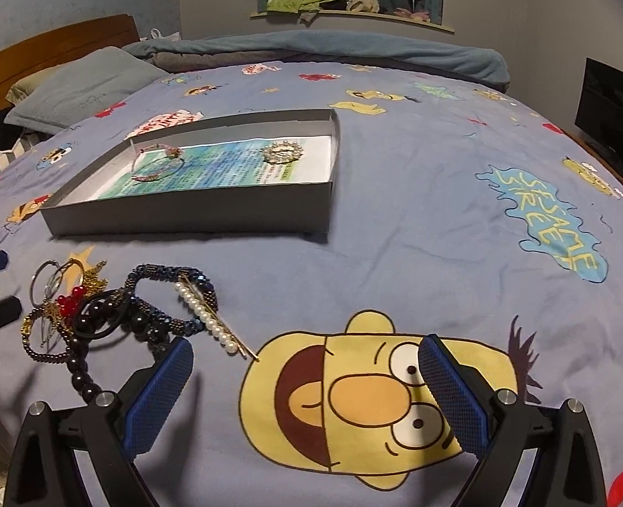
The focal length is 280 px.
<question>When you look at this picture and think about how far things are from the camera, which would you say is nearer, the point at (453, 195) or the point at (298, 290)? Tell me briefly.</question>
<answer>Closer: the point at (298, 290)</answer>
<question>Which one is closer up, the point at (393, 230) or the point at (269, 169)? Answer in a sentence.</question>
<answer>The point at (393, 230) is closest.</answer>
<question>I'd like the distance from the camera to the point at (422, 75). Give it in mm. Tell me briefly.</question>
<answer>Roughly 793 millimetres.</answer>
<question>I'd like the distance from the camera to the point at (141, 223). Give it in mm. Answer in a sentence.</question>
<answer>The camera is 183 millimetres from the point at (141, 223).</answer>
